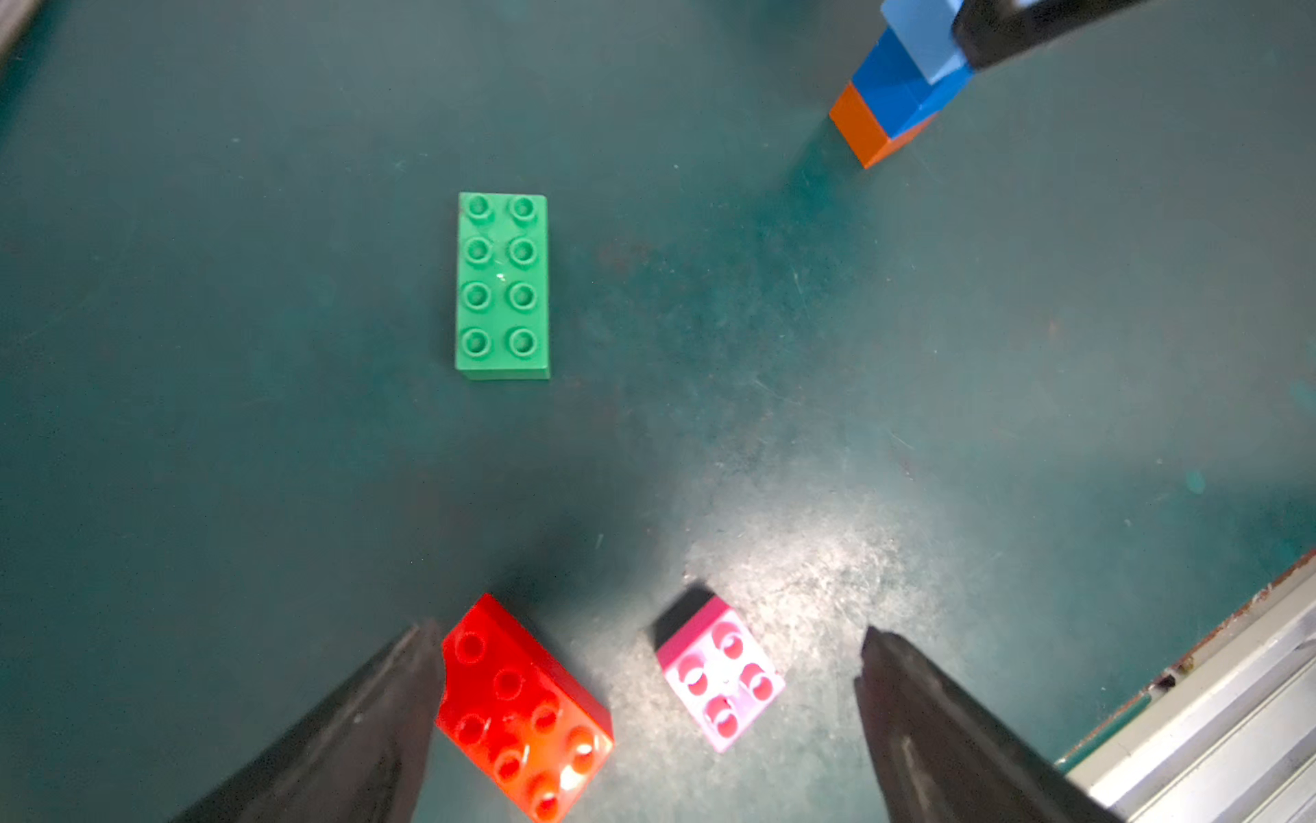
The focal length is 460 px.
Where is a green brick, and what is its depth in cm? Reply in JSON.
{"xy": [500, 221], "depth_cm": 17.0}
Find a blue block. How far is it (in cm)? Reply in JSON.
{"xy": [902, 98], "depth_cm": 18.5}
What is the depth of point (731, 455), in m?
0.186
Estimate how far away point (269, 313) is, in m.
0.171
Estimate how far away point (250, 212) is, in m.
0.176
